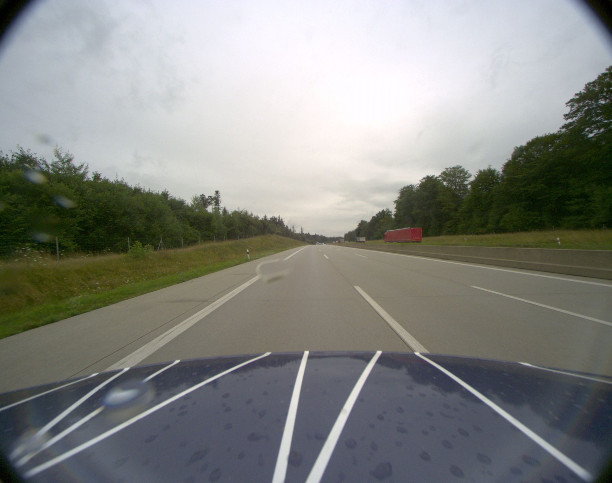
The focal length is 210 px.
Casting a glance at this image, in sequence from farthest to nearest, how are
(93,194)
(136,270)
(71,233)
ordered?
(93,194), (71,233), (136,270)

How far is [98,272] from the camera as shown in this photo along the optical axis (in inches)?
409

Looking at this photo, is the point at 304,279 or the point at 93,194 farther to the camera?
the point at 93,194

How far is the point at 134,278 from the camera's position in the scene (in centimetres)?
1105

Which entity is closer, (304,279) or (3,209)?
(304,279)

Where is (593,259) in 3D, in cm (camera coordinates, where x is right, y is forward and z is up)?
(1011, 760, -54)

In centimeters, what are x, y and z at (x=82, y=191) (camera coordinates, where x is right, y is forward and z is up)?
(-2580, 2473, 602)

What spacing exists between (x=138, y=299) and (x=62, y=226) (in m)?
20.6

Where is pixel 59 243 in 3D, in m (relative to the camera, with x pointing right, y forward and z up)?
(-20.15, 17.45, 0.07)

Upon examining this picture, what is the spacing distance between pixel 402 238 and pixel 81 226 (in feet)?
183

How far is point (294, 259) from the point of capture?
19.9 metres

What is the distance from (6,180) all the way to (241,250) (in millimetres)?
21325

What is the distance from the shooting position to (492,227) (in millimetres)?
50848

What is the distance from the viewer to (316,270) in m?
12.2

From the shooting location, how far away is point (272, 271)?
1252 cm

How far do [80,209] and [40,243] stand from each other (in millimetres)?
8970

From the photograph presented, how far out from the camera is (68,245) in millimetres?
18018

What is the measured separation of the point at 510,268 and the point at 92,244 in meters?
36.0

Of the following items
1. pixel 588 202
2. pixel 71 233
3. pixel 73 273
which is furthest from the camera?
pixel 588 202

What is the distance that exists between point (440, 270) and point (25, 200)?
30.7m

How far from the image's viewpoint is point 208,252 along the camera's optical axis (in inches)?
888

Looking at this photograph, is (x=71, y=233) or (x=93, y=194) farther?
(x=93, y=194)

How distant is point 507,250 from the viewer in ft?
36.2
